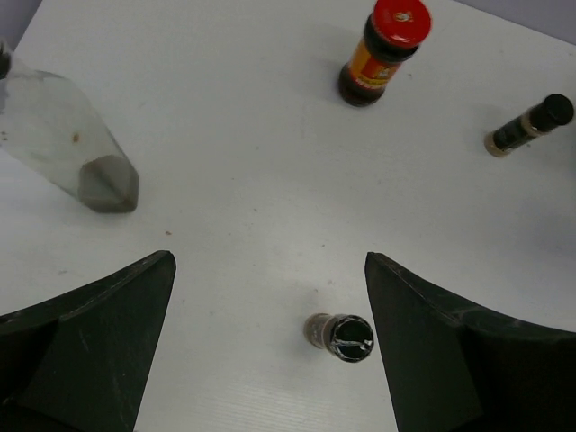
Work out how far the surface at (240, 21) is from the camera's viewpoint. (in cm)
Its depth is about 50 cm.

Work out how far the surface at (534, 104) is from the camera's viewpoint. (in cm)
Its depth is about 54 cm.

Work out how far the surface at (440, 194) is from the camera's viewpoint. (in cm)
Its depth is about 48 cm.

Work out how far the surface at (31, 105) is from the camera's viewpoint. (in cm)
Its depth is about 21 cm.

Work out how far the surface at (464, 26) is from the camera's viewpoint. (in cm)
Its depth is about 56 cm.

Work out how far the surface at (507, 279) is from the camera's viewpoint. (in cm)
Its depth is about 47 cm.

